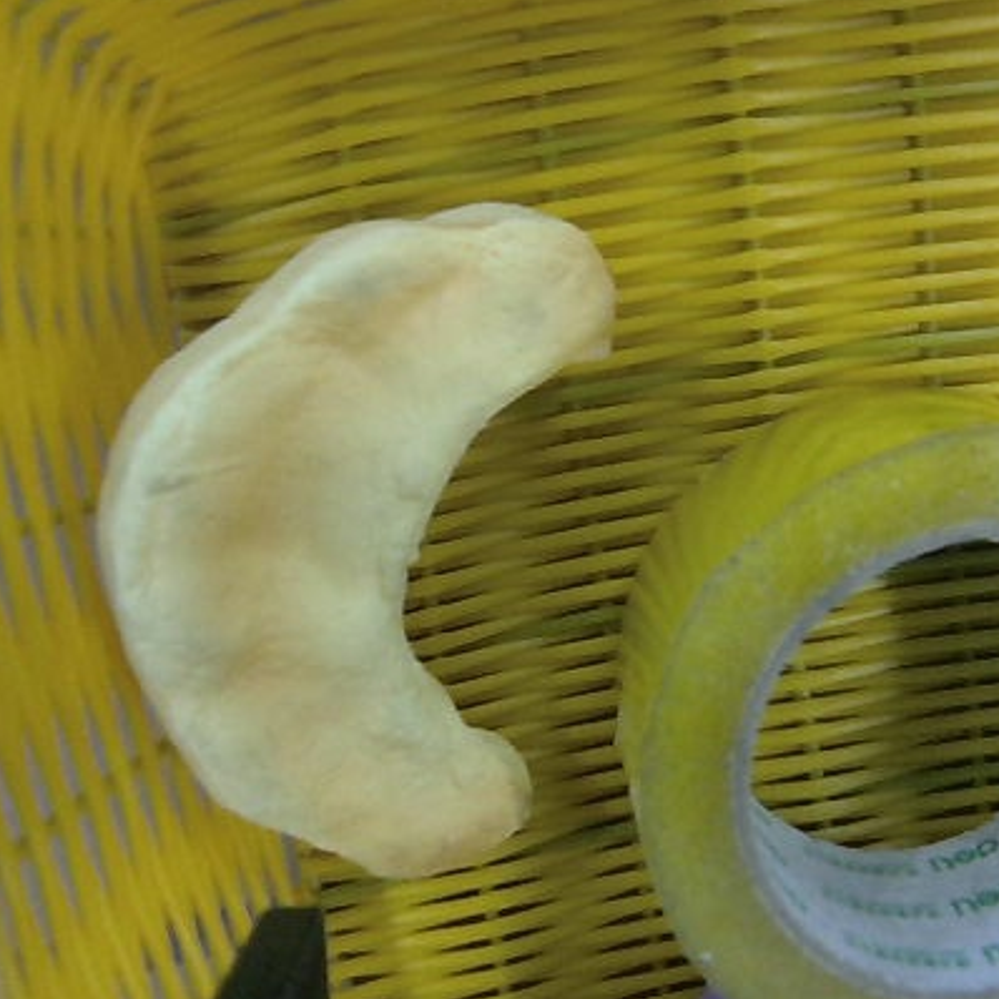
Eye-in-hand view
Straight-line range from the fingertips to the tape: 5.7cm.
